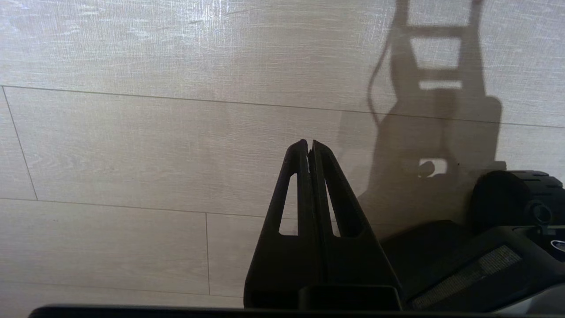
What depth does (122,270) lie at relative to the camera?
22.07 inches

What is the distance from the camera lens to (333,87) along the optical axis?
41.9 cm

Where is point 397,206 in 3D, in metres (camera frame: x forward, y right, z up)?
(0.493, 0.196, -0.078)

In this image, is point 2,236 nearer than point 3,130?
No

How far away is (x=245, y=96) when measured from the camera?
0.425 metres

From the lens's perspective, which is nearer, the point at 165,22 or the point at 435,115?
the point at 165,22

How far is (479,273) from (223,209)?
0.369m

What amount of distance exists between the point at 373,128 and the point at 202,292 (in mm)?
454

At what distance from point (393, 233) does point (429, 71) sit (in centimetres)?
27.8

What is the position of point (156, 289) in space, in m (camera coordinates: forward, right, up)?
(0.576, -0.257, -0.259)

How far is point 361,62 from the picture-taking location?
40.5 centimetres

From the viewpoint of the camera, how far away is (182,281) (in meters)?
0.566

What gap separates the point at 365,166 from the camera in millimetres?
466

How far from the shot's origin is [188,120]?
440 mm

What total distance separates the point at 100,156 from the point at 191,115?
0.566ft

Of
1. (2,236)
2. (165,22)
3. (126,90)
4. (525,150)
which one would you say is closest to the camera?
(165,22)

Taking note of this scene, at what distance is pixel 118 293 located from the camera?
1.916 feet

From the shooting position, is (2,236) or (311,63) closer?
(311,63)

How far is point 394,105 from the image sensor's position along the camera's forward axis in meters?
0.429

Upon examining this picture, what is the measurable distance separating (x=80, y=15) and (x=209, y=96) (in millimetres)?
198

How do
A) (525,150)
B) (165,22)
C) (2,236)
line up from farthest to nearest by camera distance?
1. (2,236)
2. (525,150)
3. (165,22)

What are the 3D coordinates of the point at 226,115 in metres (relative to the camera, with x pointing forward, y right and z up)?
(0.436, -0.086, 0.070)

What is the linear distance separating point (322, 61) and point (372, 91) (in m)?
0.086
